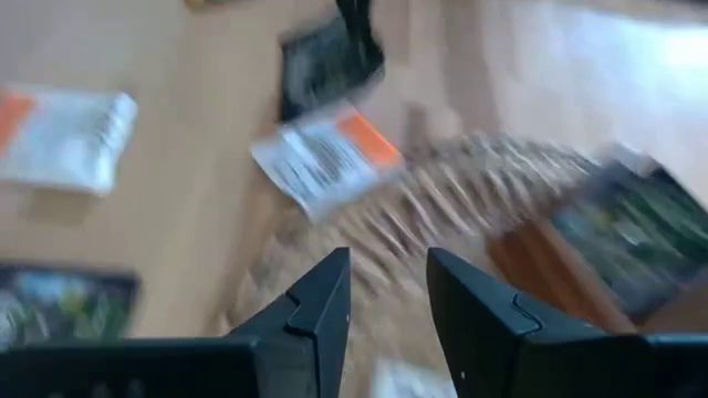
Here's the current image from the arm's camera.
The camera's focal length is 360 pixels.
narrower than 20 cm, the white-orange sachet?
Yes.
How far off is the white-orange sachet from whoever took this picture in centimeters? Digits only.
23.9
